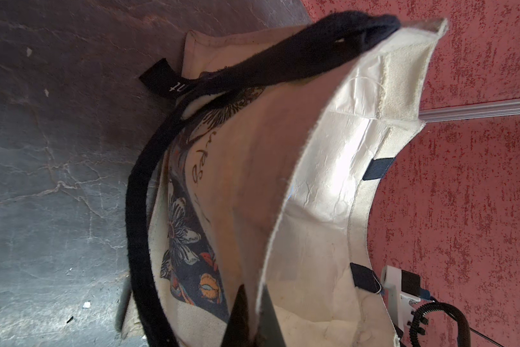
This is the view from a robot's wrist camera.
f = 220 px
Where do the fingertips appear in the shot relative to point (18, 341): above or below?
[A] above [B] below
A
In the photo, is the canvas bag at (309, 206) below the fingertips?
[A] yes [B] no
B
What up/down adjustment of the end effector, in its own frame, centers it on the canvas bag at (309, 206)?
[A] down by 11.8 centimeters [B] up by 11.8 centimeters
A
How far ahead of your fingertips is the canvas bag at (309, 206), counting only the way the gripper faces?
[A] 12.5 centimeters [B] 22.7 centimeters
B
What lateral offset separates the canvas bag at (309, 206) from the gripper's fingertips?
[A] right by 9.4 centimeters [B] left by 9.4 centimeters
A
